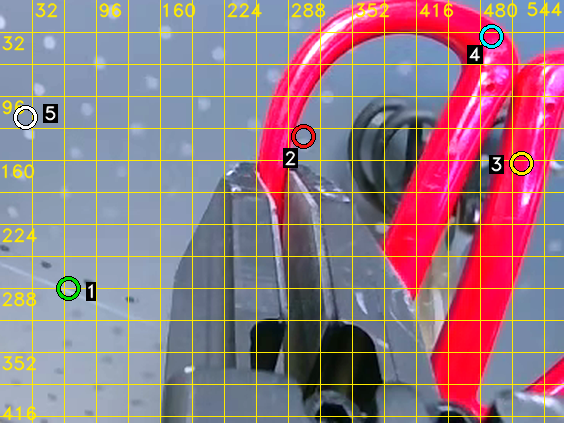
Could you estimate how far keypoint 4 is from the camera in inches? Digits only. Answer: 4.4
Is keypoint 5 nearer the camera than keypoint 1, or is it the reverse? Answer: keypoint 5
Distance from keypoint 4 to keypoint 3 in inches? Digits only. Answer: 1.0
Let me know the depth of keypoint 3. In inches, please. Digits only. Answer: 4.2
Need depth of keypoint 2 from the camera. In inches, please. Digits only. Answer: 10.4
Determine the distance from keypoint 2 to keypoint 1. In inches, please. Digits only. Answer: 6.2
